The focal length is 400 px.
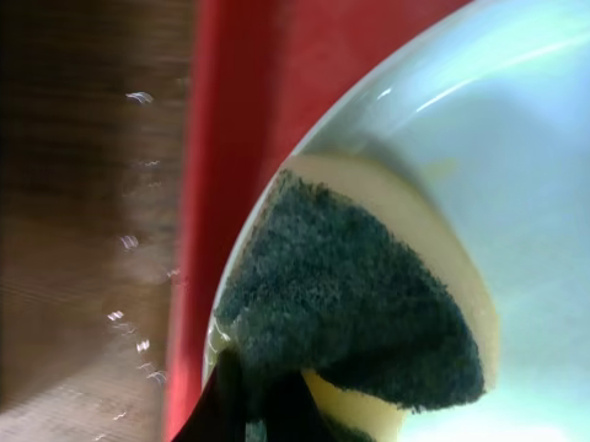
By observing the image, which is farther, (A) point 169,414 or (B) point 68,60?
(A) point 169,414

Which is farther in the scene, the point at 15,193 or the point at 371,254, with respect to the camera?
the point at 15,193

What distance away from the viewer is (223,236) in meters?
0.108

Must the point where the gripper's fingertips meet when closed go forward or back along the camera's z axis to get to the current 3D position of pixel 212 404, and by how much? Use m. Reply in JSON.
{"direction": "back", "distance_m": 0.031}

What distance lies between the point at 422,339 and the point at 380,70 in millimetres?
61

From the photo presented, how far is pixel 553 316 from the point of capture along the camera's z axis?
10.0cm

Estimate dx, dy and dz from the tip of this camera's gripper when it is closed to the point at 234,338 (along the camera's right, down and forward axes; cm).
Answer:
(-0.3, -1.0, -1.2)

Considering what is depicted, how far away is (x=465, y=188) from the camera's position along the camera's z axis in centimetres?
9.5

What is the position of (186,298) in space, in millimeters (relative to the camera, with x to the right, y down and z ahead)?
(-32, 23, 113)

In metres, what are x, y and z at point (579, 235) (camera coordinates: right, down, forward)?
(0.064, 0.003, 0.095)

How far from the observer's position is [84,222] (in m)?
0.112

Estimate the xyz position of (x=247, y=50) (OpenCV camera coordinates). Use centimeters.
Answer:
(-1.2, -4.1, 9.6)

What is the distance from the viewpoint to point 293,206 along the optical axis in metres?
0.085

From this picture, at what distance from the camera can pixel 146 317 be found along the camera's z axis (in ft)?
0.381

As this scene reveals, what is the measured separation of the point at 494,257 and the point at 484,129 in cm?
3.0

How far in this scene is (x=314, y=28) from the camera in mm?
93

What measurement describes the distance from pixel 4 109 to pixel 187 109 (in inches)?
2.17

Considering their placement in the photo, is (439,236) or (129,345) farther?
(129,345)

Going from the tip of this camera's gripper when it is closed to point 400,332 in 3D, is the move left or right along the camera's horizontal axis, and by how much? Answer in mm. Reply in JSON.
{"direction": "right", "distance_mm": 32}

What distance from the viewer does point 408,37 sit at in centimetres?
9.1

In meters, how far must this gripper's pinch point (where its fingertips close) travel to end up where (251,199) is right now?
0.041

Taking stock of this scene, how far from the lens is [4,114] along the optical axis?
0.349ft

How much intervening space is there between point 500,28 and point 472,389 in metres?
0.083

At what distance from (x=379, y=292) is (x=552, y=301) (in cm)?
4.4

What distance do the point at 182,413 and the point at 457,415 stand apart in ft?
0.263
